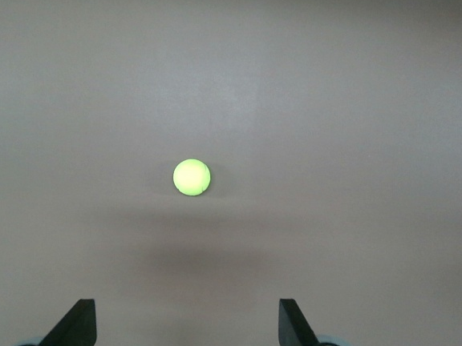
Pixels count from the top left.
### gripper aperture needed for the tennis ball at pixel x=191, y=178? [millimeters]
68 mm

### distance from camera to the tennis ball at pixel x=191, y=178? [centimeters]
54.2 cm

